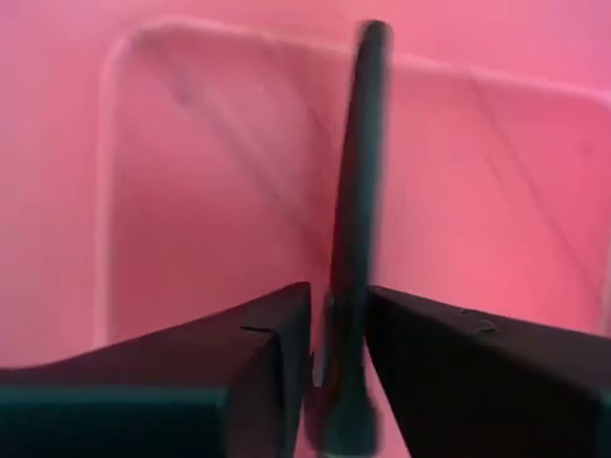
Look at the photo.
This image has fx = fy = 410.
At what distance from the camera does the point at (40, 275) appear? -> Maybe 4 inches.
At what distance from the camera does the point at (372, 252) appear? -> Maybe 5 inches.
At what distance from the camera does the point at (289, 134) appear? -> Maybe 5 inches.
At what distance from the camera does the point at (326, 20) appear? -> Maybe 4 inches.
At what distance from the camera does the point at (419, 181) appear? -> Maybe 5 inches.
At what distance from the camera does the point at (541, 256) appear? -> Maybe 6 inches.
